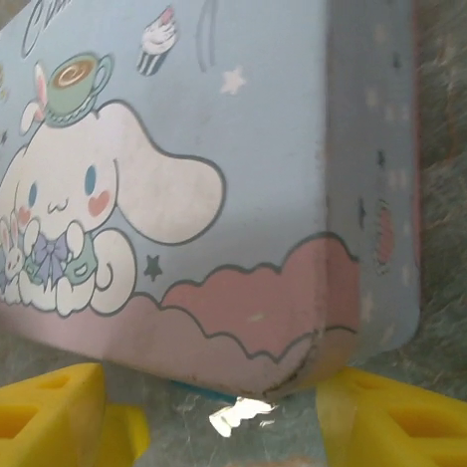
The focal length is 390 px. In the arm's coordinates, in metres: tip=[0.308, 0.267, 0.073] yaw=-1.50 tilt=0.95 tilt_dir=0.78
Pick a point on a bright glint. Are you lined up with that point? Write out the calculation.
Bright glint: at (241, 413)
Going straight down, the gripper lands at: (211, 382)
Error right in the image ≈ -0.035 m (measured parallel to the ground, though from here the point appears right of the landing spot)
Error up in the image ≈ -0.021 m
Image right, in the arm's axes = (cos(yaw), sin(yaw)) = (cos(-1.50), sin(-1.50)) = (0.071, -0.997)
Image up, in the arm's axes = (-sin(yaw), cos(yaw)) = (0.997, 0.071)
Move = error right × image right + error up × image up = -0.035 × (0.071, -0.997) + (-0.021) × (0.997, 0.071) = (-0.023, 0.033) m
New position = tip + move = (0.308, 0.267) + (-0.023, 0.033) = (0.285, 0.300) m
Distance to move = √((-0.023)² + 0.033²) = 0.040 m
Lined up (within 0.02 m)? 0.040 ≥ 0.02, so no
